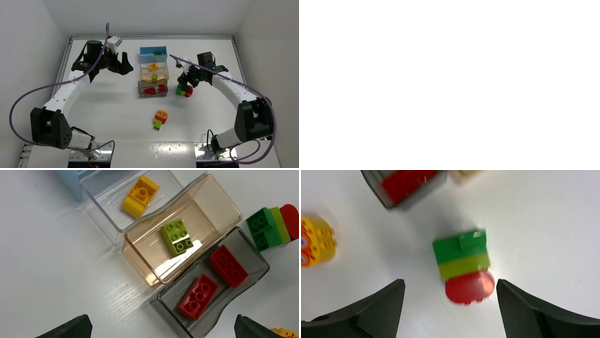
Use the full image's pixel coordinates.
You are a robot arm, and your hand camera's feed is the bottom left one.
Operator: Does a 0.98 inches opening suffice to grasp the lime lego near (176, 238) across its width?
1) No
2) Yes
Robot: 1
